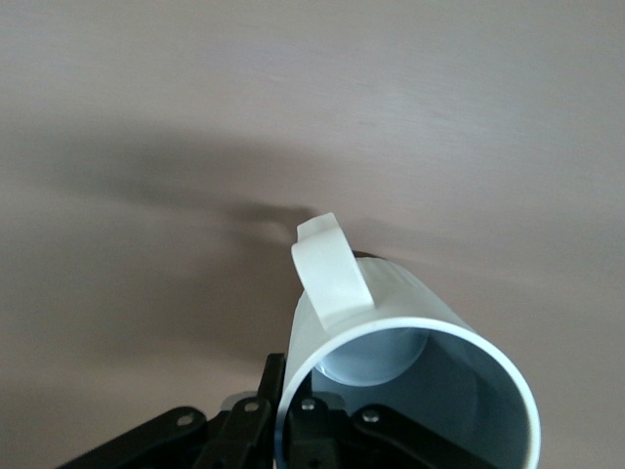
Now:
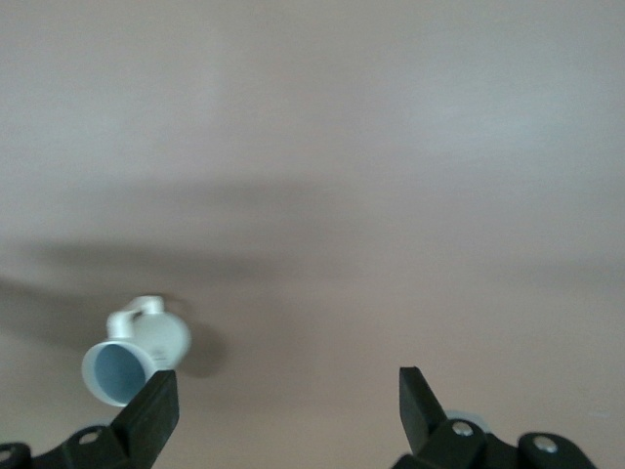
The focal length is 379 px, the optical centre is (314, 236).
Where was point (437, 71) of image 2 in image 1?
out of view
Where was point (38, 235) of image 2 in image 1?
out of view
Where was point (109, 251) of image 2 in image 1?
out of view
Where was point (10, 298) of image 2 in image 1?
out of view
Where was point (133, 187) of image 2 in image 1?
out of view
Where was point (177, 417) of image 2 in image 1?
on the gripper
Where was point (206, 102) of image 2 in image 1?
out of view
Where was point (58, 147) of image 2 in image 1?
out of view
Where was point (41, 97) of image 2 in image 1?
out of view
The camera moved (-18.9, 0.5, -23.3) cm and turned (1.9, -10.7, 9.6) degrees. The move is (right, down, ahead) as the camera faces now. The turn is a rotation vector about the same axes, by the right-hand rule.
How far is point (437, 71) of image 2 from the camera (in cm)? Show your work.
Match in image 1: out of view, so can't triangulate
Depth ≈ 40.3 cm
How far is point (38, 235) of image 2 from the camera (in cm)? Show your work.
Match in image 1: out of view, so can't triangulate
Depth ≈ 50.1 cm
